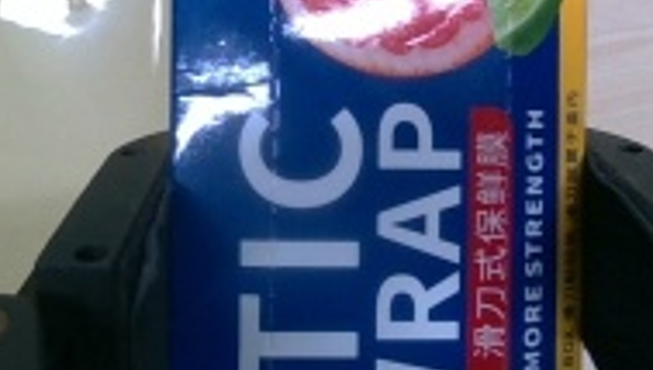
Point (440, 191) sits 9 cm from the camera.
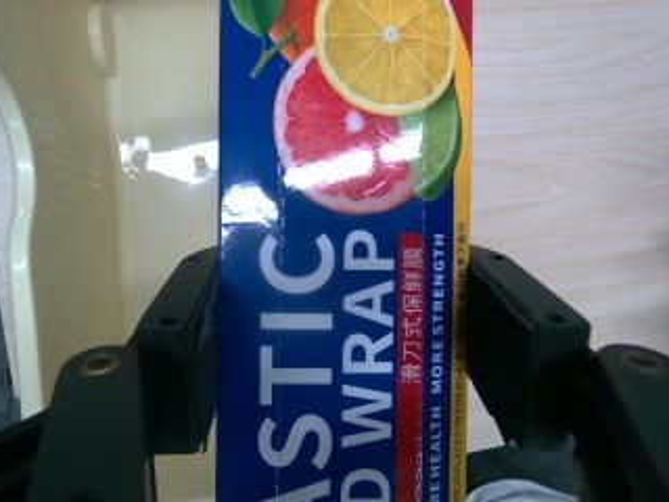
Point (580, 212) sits 45 cm from the camera.
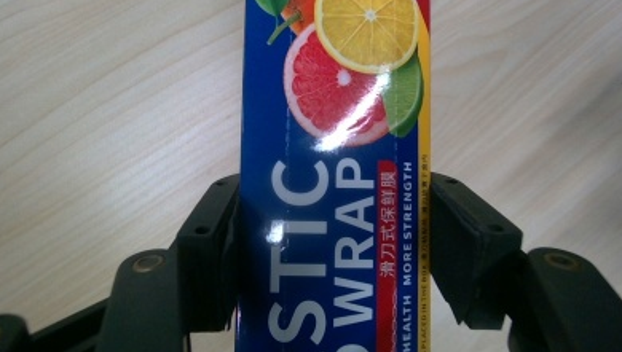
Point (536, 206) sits 26 cm from the camera.
